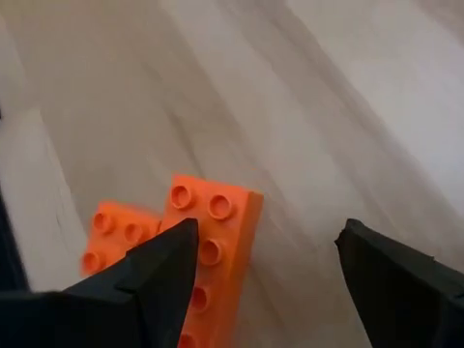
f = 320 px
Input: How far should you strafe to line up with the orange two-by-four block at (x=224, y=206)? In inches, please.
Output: 0.6 in left
